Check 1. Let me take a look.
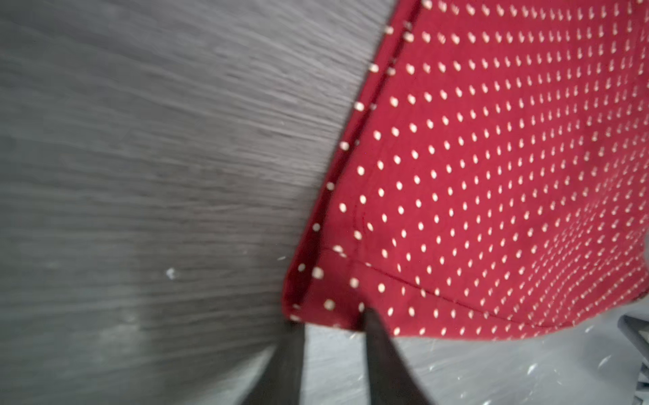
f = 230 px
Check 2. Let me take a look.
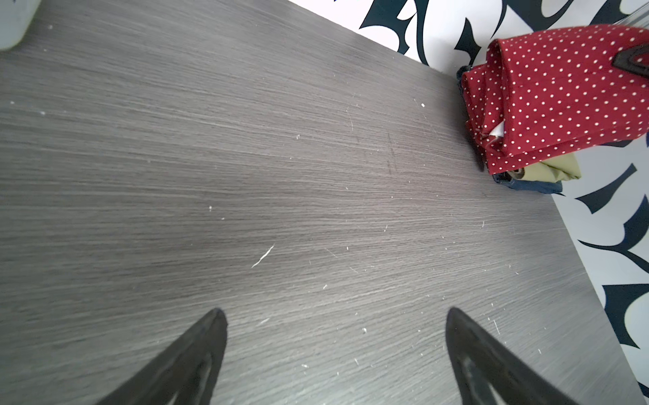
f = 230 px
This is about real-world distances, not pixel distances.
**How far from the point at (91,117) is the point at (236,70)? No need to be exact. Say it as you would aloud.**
Thirteen centimetres.

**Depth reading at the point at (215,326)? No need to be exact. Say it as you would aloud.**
Nine centimetres.

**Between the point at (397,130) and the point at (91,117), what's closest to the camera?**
The point at (91,117).

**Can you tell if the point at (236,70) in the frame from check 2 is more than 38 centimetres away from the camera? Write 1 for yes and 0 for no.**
0

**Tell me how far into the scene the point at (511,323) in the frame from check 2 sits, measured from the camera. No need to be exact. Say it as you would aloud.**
Thirty-one centimetres.

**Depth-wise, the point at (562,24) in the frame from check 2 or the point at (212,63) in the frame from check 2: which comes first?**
The point at (212,63) in the frame from check 2.

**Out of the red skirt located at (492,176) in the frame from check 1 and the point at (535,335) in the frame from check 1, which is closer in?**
The red skirt located at (492,176) in the frame from check 1.

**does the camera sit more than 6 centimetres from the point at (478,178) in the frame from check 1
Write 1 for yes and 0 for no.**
1

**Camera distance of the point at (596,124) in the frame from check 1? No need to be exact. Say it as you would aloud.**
Eighteen centimetres.

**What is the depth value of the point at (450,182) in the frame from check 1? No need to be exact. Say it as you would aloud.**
Twelve centimetres.

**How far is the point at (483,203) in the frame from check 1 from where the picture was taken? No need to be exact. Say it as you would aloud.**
Fourteen centimetres.

